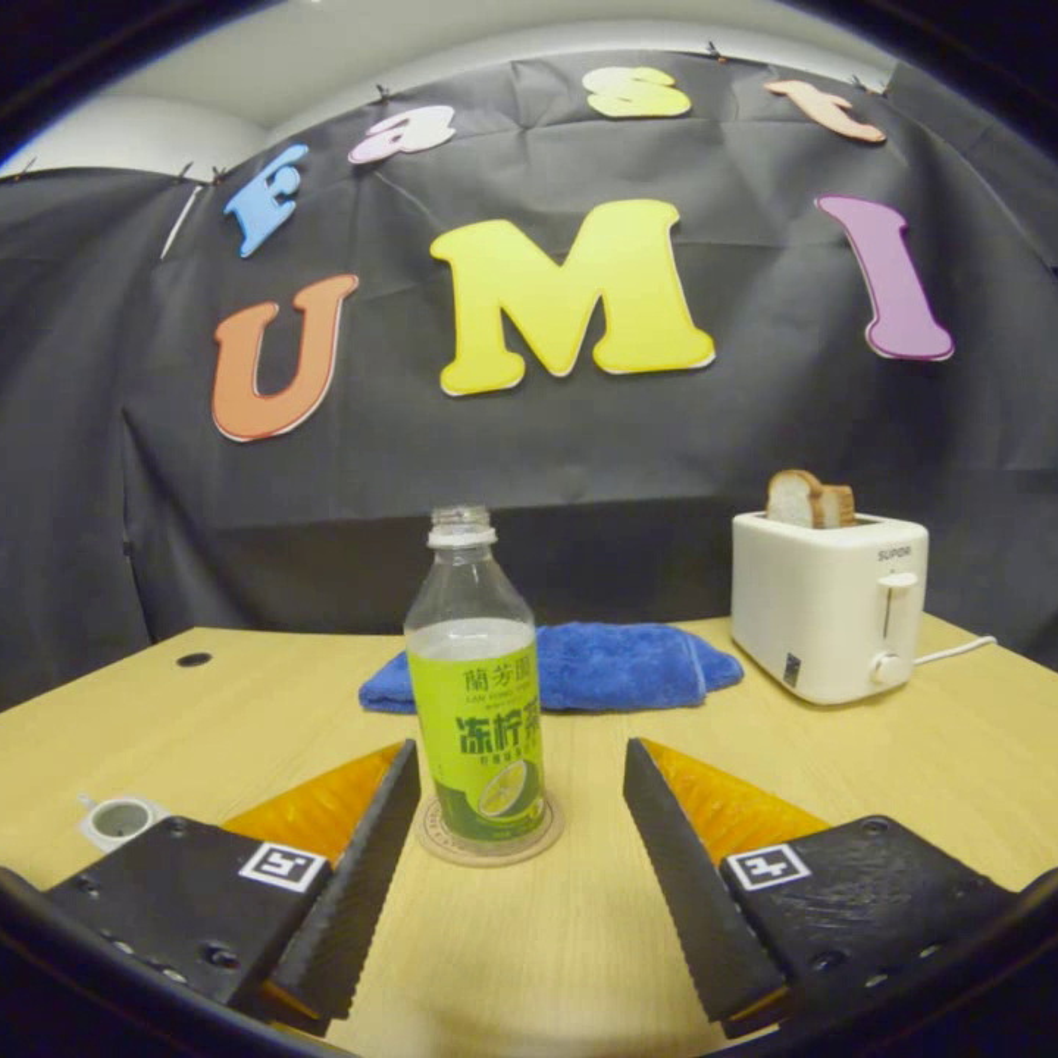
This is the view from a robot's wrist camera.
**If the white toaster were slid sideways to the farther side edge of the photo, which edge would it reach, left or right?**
left

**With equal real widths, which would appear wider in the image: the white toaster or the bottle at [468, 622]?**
the bottle

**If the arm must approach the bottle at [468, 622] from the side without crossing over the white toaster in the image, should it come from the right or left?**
left

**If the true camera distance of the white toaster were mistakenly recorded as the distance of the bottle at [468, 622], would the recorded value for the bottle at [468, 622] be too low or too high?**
too high

